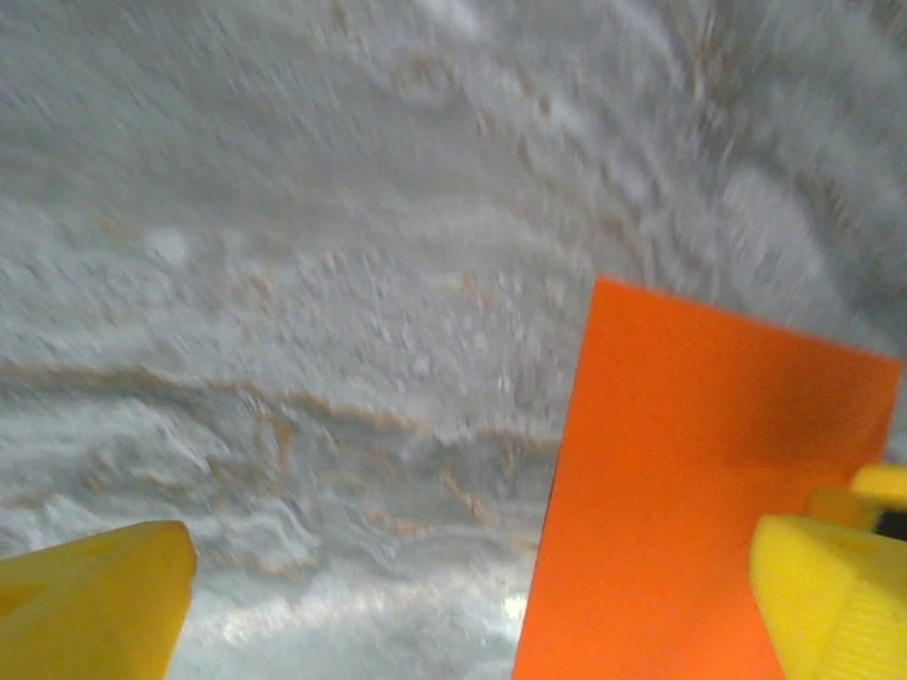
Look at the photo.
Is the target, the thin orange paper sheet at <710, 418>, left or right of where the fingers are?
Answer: That's right.
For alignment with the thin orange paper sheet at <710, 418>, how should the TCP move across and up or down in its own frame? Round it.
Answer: Shift 10 cm to the right and 6 cm down.
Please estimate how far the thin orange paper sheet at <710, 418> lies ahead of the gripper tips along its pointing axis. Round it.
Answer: Something like 13 cm.
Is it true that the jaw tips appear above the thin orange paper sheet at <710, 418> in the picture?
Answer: No.
